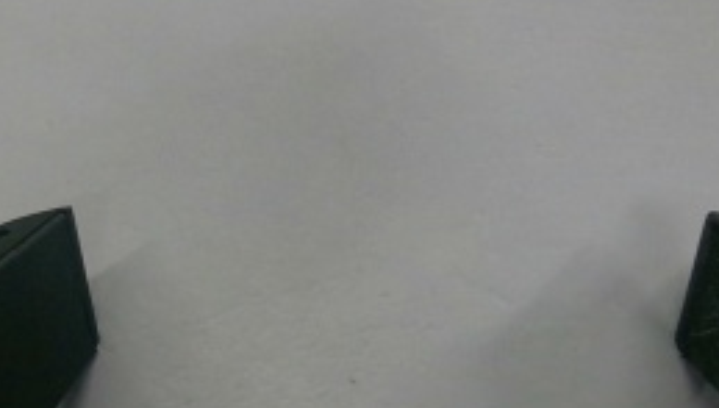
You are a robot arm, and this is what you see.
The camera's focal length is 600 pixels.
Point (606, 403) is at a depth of 118 mm.
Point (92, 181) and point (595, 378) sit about 114 mm from each other.
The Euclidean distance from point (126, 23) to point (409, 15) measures 67 mm.
